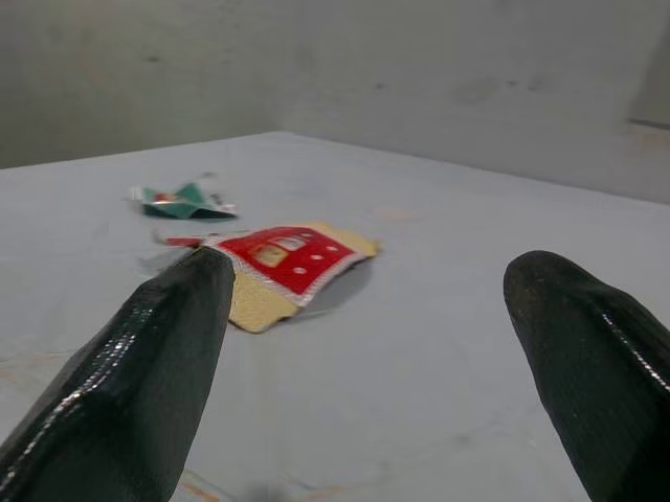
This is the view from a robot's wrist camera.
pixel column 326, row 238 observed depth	13.0 inches
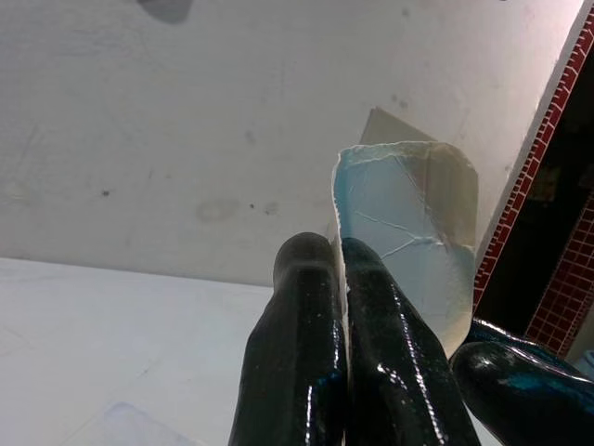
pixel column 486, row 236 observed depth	42.8 inches
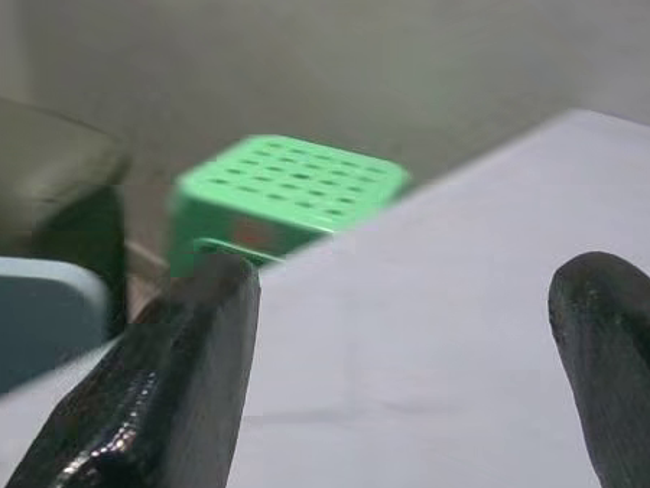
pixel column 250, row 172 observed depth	30.0 inches
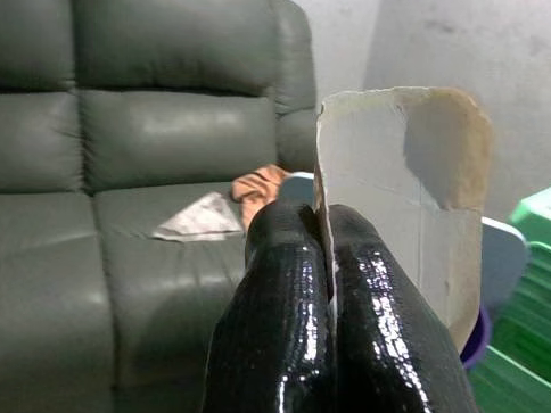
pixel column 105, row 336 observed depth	28.7 inches
